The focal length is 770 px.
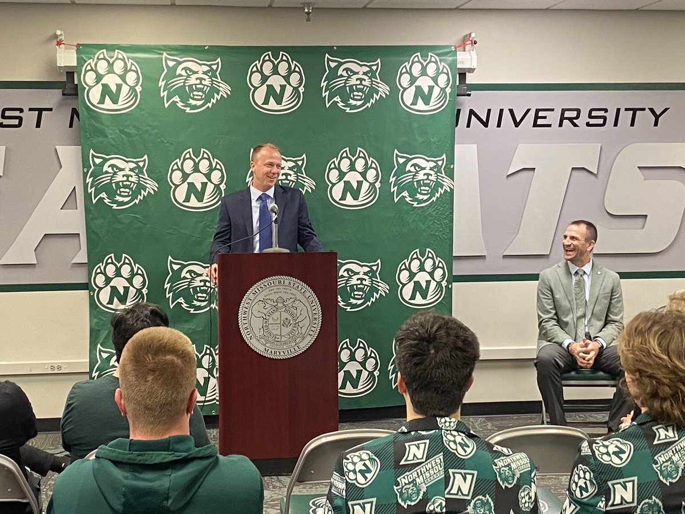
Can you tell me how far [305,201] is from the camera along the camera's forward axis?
206 inches

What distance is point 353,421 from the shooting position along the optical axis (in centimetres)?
549

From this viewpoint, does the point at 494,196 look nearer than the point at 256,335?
No

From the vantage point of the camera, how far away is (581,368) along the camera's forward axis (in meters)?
4.81

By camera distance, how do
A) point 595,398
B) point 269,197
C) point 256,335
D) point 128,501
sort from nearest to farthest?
1. point 128,501
2. point 256,335
3. point 269,197
4. point 595,398

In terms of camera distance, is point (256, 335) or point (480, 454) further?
point (256, 335)

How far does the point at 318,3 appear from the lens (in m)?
5.23

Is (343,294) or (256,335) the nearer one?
(256,335)

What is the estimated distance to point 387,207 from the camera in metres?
5.36

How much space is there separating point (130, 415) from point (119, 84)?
12.6 feet

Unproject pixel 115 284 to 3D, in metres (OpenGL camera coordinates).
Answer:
(-1.51, -0.18, -5.14)

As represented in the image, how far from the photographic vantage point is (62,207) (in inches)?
204

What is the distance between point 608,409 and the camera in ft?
18.2

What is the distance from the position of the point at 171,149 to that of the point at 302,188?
2.99 feet

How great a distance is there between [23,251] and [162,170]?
1068 mm

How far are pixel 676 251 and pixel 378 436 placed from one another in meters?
4.30

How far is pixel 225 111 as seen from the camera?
205 inches

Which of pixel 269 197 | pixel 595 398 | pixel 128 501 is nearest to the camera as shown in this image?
pixel 128 501

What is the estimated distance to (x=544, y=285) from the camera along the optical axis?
5023 millimetres

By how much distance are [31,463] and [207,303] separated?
2275 mm

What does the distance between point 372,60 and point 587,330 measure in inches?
90.3

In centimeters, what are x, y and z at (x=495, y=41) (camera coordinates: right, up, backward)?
(109, 154, -554)

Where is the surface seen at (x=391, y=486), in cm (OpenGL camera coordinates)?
(10, -46, -156)
